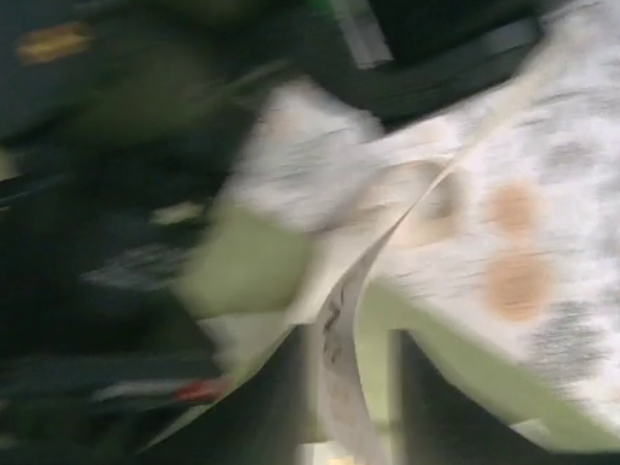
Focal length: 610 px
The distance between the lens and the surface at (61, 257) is 16.5 centimeters.
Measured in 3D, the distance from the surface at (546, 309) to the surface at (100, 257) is 25.4 centimeters.
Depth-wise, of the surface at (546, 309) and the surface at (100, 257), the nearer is the surface at (100, 257).
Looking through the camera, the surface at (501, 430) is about 8.2 centimeters away.
